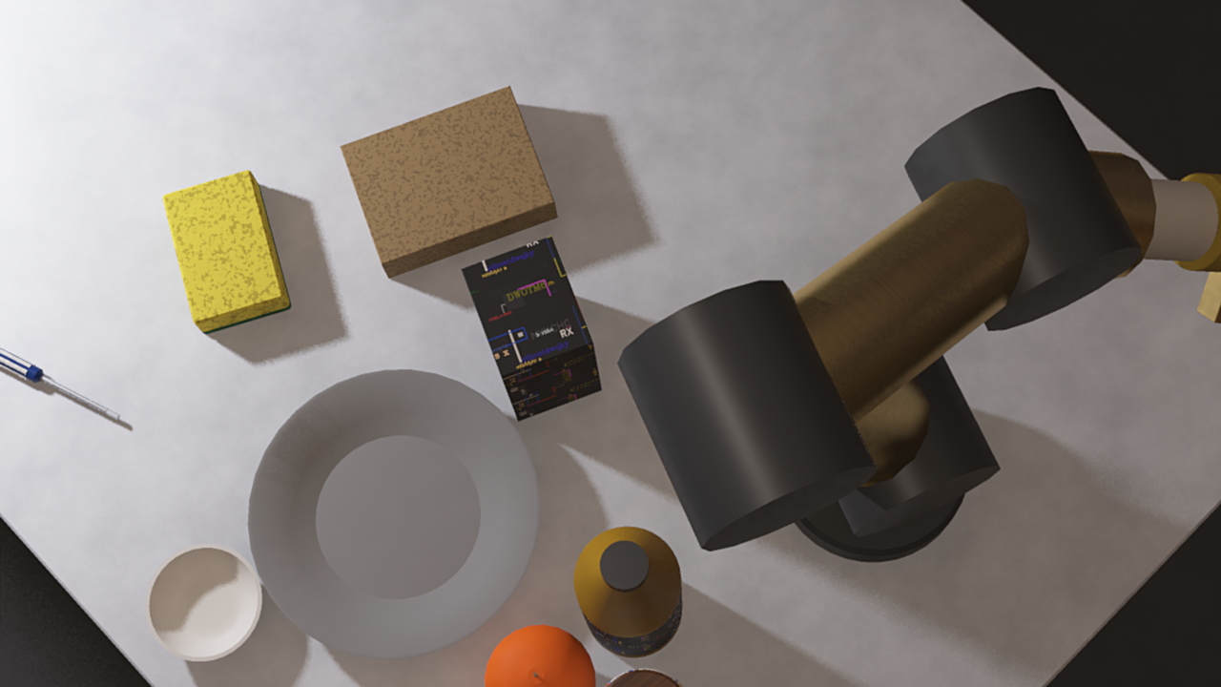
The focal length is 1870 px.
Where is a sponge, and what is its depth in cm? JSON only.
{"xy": [226, 252], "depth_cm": 138.2}
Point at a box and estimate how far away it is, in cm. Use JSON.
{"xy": [534, 327], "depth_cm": 125.5}
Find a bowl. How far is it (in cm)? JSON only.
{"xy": [203, 602], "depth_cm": 133.7}
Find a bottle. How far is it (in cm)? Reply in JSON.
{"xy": [630, 591], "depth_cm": 114.6}
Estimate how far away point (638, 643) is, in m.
1.241
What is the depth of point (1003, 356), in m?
1.366
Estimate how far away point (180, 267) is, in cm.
138.2
